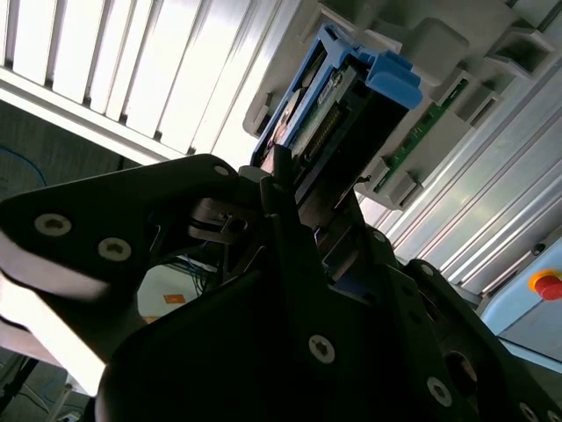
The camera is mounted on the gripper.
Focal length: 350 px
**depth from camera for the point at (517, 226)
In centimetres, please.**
~42.1 cm

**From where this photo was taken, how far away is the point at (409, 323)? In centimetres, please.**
~8.2 cm

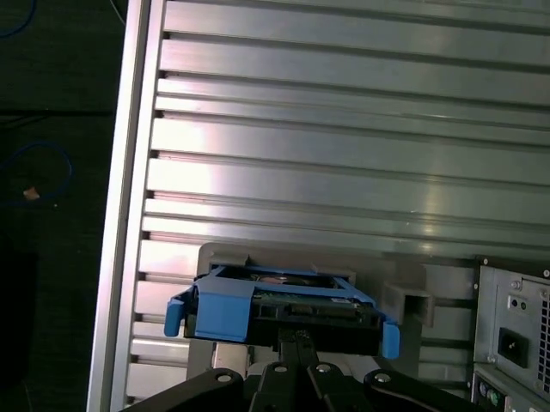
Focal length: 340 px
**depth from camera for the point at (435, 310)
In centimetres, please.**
~32.6 cm

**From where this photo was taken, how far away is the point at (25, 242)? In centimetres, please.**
~113.1 cm

